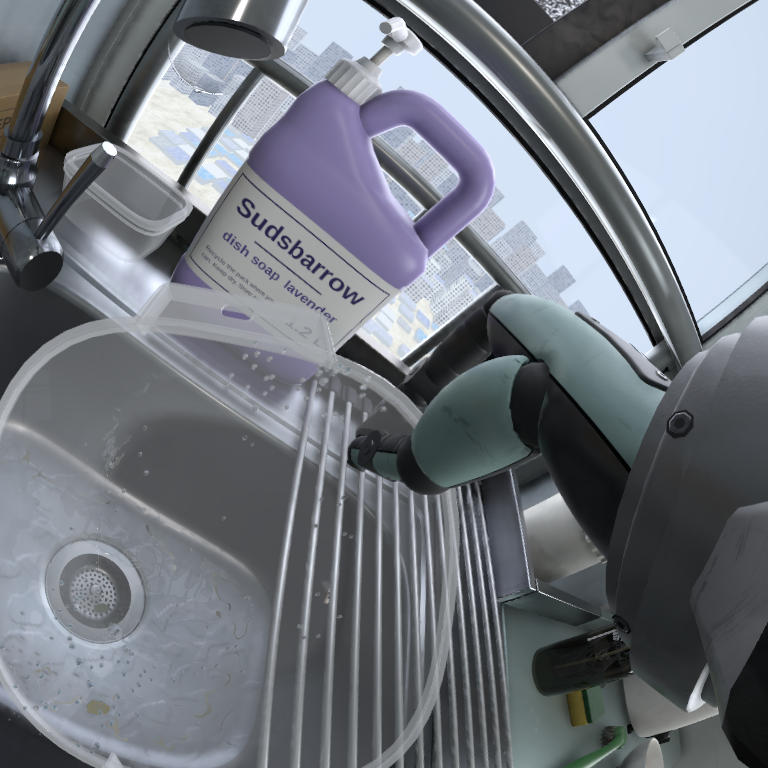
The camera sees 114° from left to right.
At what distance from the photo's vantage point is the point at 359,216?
247 mm

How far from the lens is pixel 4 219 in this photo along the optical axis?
0.14m

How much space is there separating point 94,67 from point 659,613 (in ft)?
2.25

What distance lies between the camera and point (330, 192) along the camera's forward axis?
23.7 cm

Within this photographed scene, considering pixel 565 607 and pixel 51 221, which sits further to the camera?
pixel 565 607

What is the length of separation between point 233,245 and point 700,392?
11.52 inches

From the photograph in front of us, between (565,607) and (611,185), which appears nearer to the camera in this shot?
(611,185)

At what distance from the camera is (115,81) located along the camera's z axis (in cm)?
32.1

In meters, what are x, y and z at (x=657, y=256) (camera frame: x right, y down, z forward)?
(0.335, -0.156, 0.371)

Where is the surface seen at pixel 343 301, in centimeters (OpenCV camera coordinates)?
(-3.1, -6.3, 28.9)

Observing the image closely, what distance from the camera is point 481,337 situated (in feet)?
0.39

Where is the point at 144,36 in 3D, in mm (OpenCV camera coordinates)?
(-315, -456, 285)

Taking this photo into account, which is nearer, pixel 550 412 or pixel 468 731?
pixel 550 412

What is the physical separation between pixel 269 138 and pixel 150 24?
379mm

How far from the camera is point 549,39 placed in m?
0.30

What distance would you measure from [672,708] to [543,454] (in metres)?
0.80

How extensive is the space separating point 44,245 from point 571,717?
2.388ft

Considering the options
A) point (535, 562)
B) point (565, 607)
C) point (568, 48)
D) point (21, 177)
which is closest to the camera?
point (21, 177)

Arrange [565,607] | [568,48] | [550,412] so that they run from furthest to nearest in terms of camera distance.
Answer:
[565,607], [568,48], [550,412]

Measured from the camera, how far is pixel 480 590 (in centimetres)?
37.3

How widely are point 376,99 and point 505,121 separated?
0.24 metres

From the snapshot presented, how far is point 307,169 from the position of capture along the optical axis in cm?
22.8

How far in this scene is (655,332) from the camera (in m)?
0.52
